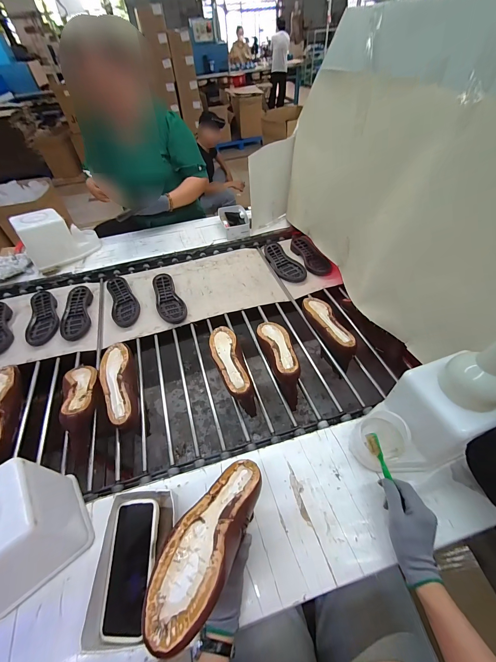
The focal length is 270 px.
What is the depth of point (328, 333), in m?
0.756
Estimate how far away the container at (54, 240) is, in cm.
106.7
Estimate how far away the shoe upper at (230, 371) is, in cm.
71.3
